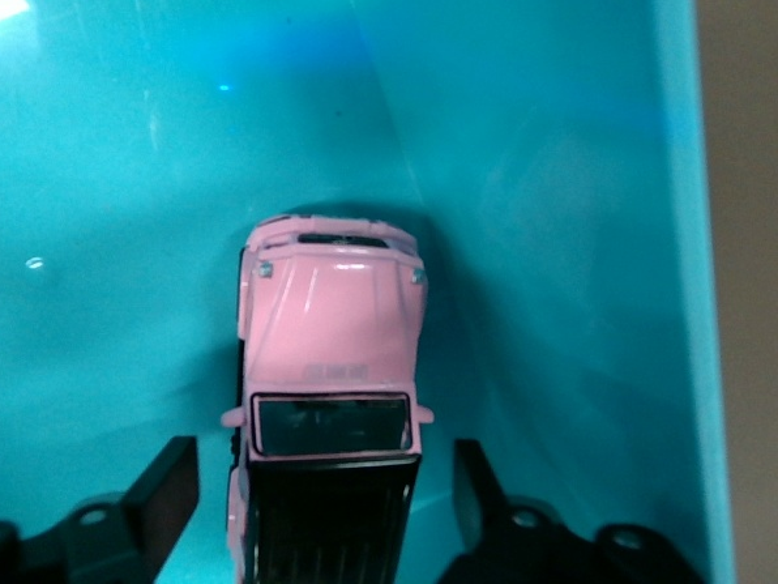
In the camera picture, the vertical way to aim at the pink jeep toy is up.
